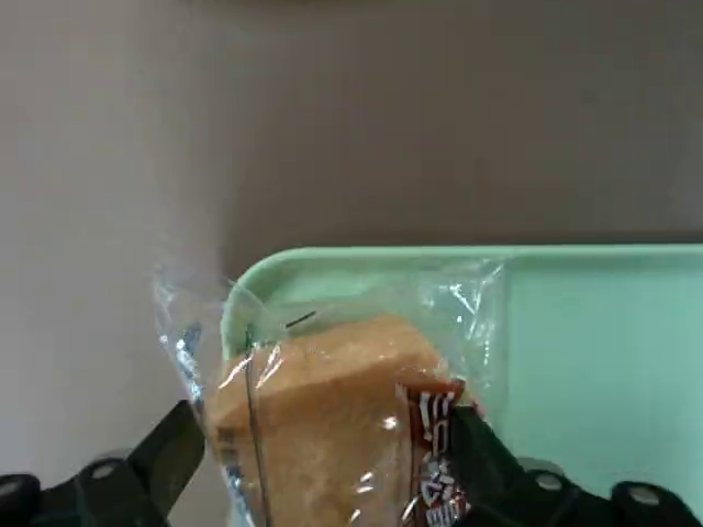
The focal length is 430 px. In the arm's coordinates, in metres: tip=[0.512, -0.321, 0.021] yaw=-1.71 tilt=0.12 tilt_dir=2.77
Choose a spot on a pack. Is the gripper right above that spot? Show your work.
Pack: at (330, 416)
Going straight down, the gripper lands at: (330, 407)
Offset right in the picture ≈ 0.002 m
Offset up in the picture ≈ 0.013 m (measured in the arm's xy plane; from this camera angle, the point appears below the landing spot)
Picture right, in the arm's axes = (cos(yaw), sin(yaw)) = (cos(-1.71), sin(-1.71)) = (-0.139, -0.990)
Picture up, in the arm's axes = (-sin(yaw), cos(yaw)) = (0.990, -0.139)
Move = offset right × picture right + offset up × picture up = 0.002 × (-0.139, -0.990) + 0.013 × (0.990, -0.139) = (0.013, -0.004) m
Target = tip + move = (0.512, -0.321) + (0.013, -0.004) = (0.525, -0.325) m
Length of the move = √(0.013² + (-0.004)²) = 0.014 m
Lined up (within 0.02 m)? 0.014 < 0.02, so yes
